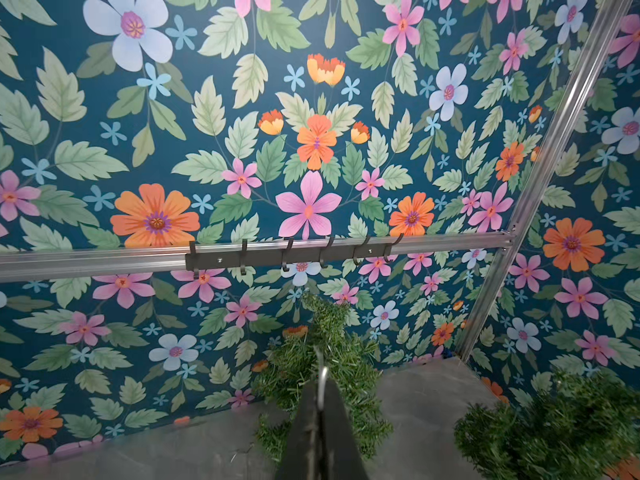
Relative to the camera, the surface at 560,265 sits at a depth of 64.0 centimeters.
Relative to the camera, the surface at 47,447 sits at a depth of 51.8 centimeters.
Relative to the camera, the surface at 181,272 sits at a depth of 48.0 centimeters.
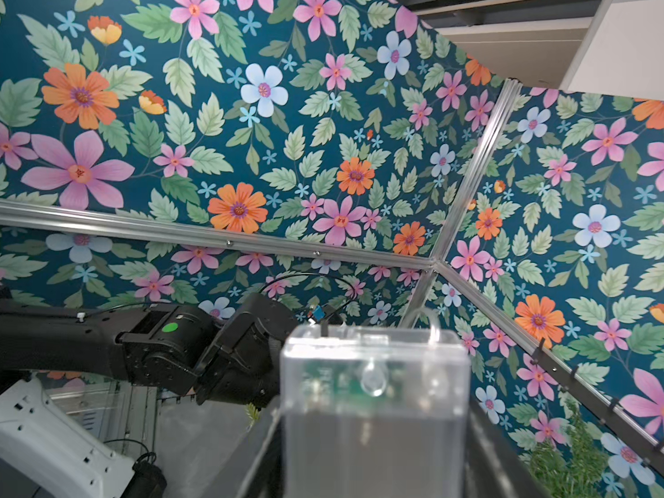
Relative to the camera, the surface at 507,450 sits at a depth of 6.7 centimeters.
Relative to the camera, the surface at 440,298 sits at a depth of 96.3 centimeters.
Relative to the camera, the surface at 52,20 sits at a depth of 45.5 centimeters.
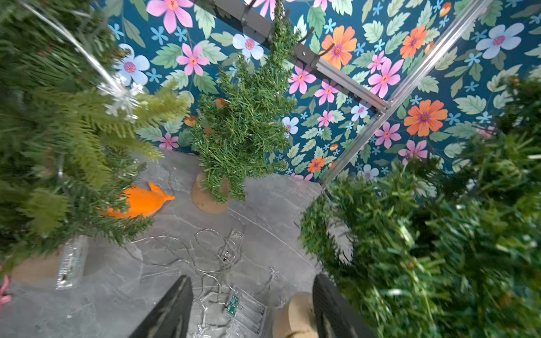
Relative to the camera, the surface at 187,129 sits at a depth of 60.4 centimeters.
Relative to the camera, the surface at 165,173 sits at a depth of 52.6 centimeters.
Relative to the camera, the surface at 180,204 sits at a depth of 48.1 centimeters.
